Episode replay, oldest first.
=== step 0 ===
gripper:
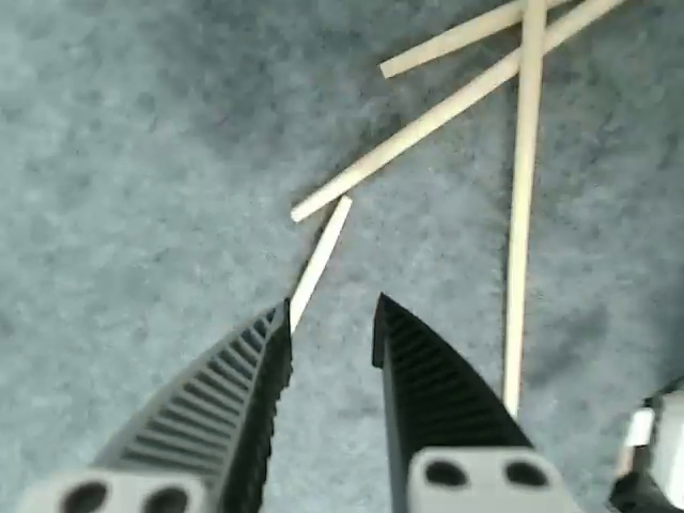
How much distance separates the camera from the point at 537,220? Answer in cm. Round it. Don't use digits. Seventeen centimetres.
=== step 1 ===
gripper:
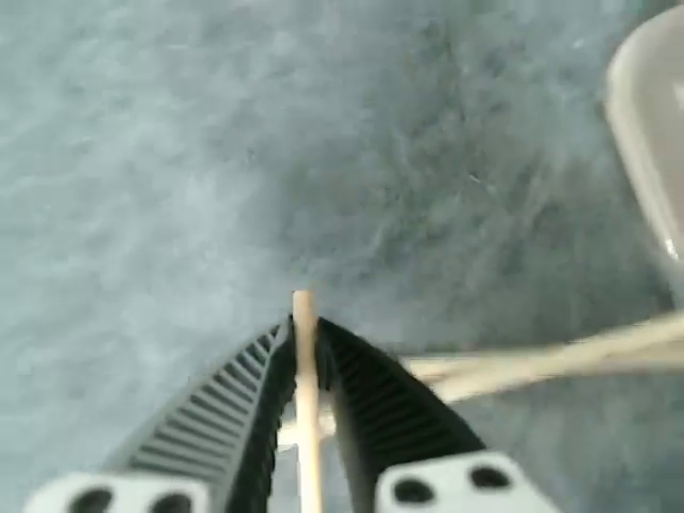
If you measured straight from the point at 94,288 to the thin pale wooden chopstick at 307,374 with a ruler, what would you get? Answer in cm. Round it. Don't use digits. Eight centimetres.
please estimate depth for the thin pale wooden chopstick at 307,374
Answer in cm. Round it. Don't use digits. Thirteen centimetres.
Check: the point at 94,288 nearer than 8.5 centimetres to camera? Nope.
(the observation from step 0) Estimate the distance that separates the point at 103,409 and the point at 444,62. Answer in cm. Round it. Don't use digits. Eighteen centimetres.
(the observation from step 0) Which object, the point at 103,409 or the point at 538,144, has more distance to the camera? The point at 103,409.
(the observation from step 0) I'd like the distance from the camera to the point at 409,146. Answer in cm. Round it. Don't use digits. Fifteen centimetres.
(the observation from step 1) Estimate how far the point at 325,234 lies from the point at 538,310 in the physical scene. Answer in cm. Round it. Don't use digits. Seven centimetres.
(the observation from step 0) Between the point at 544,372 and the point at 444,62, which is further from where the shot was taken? The point at 544,372.
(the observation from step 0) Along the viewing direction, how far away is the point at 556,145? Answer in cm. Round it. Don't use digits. Sixteen centimetres.
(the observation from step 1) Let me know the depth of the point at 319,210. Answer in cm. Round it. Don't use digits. Fifteen centimetres.
